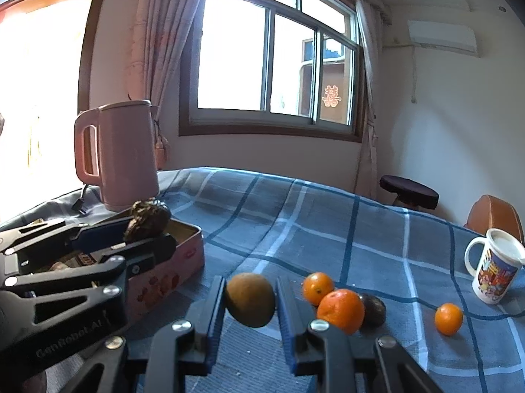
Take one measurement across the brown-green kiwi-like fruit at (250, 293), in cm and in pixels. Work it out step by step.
Physical size: about 2.7 cm
Edges: (249, 327), (251, 272)
Apparent size = sqrt((251 - 249)^2 + (327 - 272)^2) = 55 px
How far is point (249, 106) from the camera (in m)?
1.41
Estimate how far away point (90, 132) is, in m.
0.85
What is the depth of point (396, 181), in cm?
178.3
